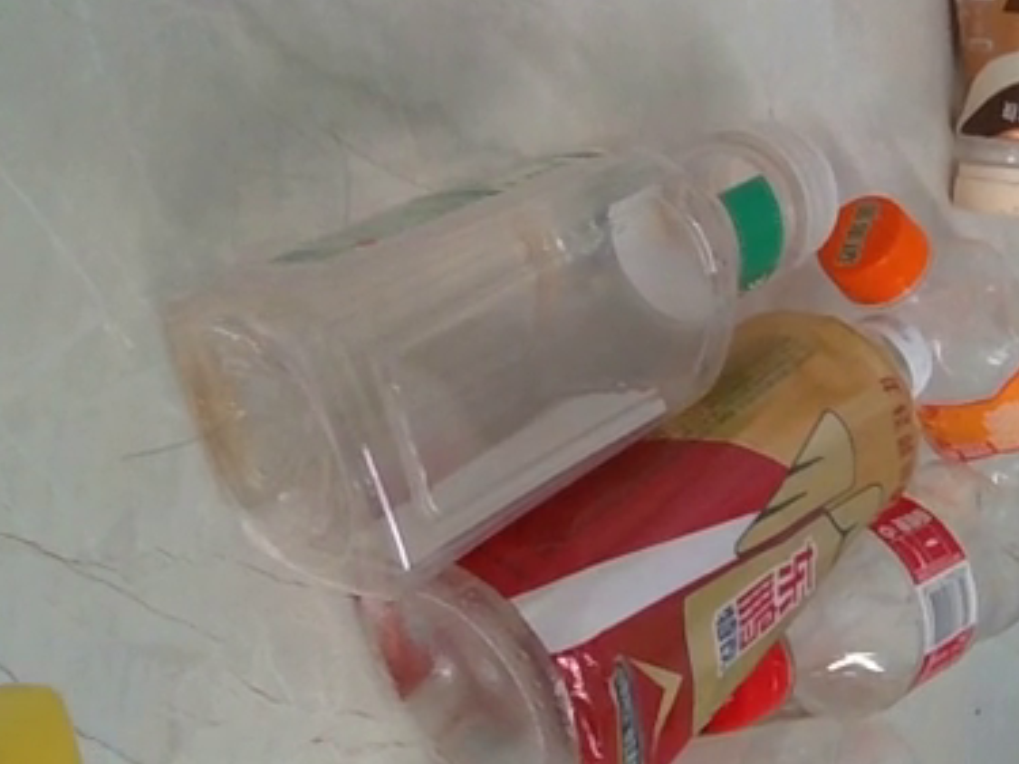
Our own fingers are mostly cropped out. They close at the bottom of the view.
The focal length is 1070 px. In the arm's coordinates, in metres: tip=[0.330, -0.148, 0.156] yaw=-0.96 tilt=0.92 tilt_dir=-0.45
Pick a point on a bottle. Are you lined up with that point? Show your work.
Bottle: pixel (395, 382)
Where the gripper would land if lowered vertically: (8, 516)
Offset right in the image ≈ 0.038 m
Offset up in the image ≈ 0.025 m
Image right, in the arm's axes = (cos(yaw), sin(yaw)) = (cos(-0.96), sin(-0.96)) = (0.574, -0.819)
Image up, in the arm's axes = (-sin(yaw), cos(yaw)) = (0.819, 0.574)
Move = offset right × image right + offset up × image up = 0.038 × (0.574, -0.819) + 0.025 × (0.819, 0.574) = (0.042, -0.017) m
Target = tip + move = (0.330, -0.148) + (0.042, -0.017) = (0.372, -0.165) m
Length of the move = √(0.042² + (-0.017)²) = 0.045 m
Lined up (within 0.02 m)? 0.045 ≥ 0.02, so no
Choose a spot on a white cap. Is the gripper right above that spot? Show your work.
White cap: pixel (1006, 191)
Where the gripper would land if lowered vertically: (8, 516)
Offset right in the image ≈ 0.341 m
Offset up in the image ≈ 0.072 m
Image right, in the arm's axes = (cos(yaw), sin(yaw)) = (cos(-0.96), sin(-0.96)) = (0.574, -0.819)
Image up, in the arm's axes = (-sin(yaw), cos(yaw)) = (0.819, 0.574)
Move = offset right × image right + offset up × image up = 0.341 × (0.574, -0.819) + 0.072 × (0.819, 0.574) = (0.255, -0.238) m
Target = tip + move = (0.330, -0.148) + (0.255, -0.238) = (0.585, -0.386) m
Length of the move = √(0.255² + (-0.238)²) = 0.349 m
Lined up (within 0.02 m)? 0.349 ≥ 0.02, so no
